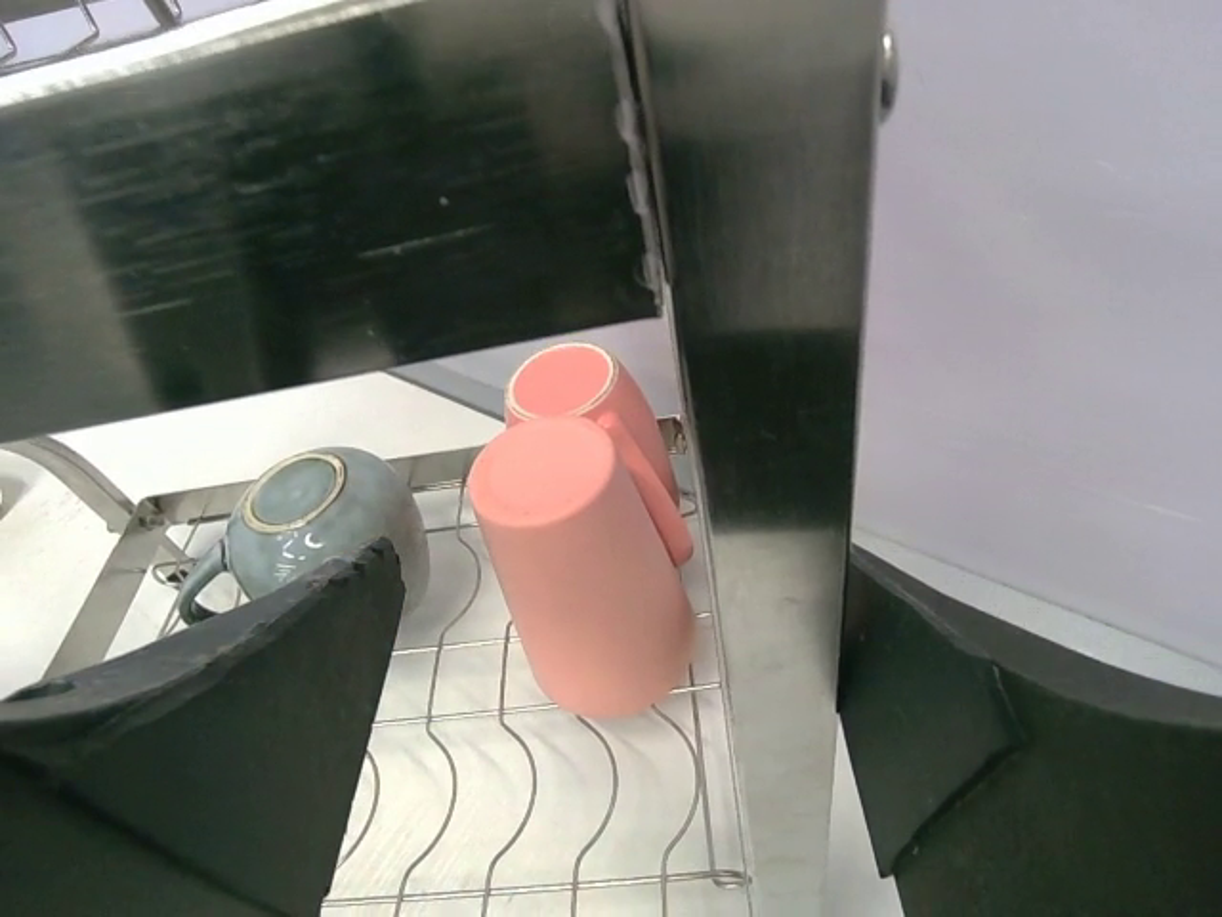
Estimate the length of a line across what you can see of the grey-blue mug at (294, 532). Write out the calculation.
True size ≈ 9.7 cm
Edges: (220, 539), (421, 521)
Size in the image = √((421 − 220)² + (539 − 521)²) = 202 px
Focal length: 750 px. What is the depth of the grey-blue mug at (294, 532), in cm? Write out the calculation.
Distance from the camera = focal length × true size / size in the image = 750 × 9.7 / 202 = 36.0 cm
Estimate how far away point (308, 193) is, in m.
0.06
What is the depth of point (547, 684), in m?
0.35
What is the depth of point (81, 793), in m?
0.06
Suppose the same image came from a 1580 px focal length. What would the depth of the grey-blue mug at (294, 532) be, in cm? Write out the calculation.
Distance from the camera = focal length × true size / size in the image = 1580 × 9.7 / 202 = 75.9 cm
